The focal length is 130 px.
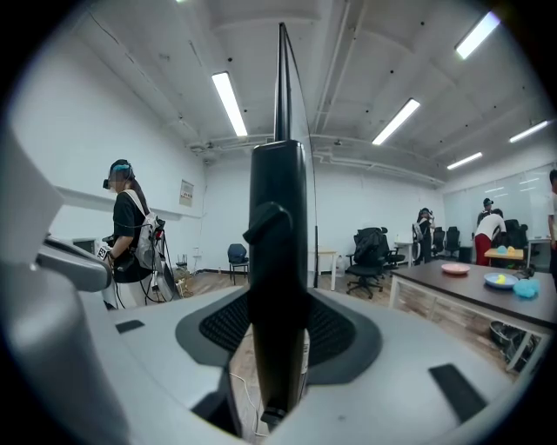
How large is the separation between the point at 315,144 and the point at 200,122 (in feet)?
8.04

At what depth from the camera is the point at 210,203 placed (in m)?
3.07

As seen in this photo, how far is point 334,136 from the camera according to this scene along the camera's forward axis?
6.771 feet

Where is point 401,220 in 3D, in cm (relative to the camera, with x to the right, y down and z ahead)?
(340.2, -6.4, 287.3)

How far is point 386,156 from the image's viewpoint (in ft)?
9.31

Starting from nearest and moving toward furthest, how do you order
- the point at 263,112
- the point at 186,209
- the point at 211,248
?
the point at 263,112, the point at 186,209, the point at 211,248

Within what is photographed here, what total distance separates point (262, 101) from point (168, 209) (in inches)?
100.81

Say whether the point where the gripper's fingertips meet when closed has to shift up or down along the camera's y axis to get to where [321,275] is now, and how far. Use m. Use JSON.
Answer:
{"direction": "down", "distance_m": 1.174}

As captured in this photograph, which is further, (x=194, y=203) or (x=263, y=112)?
(x=194, y=203)

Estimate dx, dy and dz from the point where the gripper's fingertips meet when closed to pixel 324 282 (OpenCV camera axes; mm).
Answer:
(903, 1168, 2325)

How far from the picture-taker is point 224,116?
1.94 m

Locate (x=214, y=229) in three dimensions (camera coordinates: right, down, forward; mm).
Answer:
(-1613, 180, 3033)

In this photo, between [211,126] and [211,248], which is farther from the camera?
[211,248]

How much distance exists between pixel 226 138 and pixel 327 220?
275.8cm

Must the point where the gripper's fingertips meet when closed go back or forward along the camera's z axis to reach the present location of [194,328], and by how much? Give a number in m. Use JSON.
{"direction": "back", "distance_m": 0.062}

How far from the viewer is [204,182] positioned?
308.1 cm

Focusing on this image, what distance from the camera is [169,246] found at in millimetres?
2046

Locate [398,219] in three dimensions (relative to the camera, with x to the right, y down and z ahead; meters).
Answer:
(3.258, -0.087, 2.877)

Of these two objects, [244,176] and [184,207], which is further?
[244,176]

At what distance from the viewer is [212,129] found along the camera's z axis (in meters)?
2.24

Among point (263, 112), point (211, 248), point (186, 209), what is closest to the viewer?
point (263, 112)

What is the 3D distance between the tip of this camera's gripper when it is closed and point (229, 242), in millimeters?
3178

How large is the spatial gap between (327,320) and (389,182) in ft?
14.22

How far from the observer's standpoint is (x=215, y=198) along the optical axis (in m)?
3.07

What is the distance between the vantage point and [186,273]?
2172 mm

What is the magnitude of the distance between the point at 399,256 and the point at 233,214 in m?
4.06

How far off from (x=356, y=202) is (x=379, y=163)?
1103 mm
